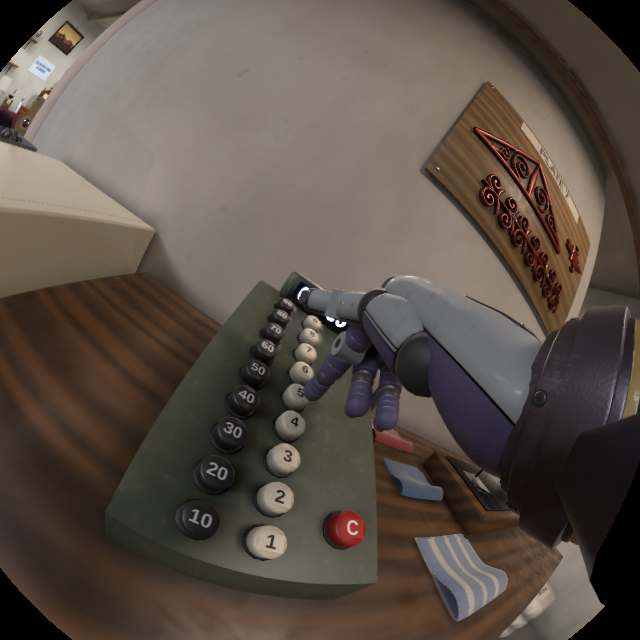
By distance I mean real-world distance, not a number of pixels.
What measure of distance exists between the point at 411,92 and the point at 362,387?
771 mm

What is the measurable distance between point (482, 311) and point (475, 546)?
1.608 feet

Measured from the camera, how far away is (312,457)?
167 millimetres

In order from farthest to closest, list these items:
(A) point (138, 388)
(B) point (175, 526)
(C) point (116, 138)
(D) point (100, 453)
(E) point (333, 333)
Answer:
(C) point (116, 138) > (E) point (333, 333) > (A) point (138, 388) > (D) point (100, 453) > (B) point (175, 526)

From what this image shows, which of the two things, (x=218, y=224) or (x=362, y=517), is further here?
(x=218, y=224)

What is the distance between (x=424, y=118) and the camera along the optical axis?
1.508 ft

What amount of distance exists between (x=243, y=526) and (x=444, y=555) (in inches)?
12.27

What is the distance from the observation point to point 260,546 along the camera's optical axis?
0.085 m

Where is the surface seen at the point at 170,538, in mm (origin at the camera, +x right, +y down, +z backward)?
(-75, 110, -70)

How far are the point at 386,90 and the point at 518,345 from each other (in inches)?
29.16

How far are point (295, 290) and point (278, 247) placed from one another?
0.235m

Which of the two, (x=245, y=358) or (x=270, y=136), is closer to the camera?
(x=245, y=358)

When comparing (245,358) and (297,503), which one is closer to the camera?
(297,503)

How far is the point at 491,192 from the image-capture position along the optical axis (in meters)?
0.503

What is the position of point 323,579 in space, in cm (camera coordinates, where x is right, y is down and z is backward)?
(0.2, 16.3, -9.0)

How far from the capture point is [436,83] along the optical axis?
1.402 ft

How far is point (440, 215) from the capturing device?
530 millimetres

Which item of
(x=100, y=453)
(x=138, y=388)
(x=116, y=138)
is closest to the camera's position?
(x=100, y=453)

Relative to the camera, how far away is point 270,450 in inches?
5.80

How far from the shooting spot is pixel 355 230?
517 millimetres

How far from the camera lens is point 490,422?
4.5 cm

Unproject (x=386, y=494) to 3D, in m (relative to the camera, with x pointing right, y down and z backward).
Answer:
(0.102, 0.268, -0.298)

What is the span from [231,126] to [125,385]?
572mm
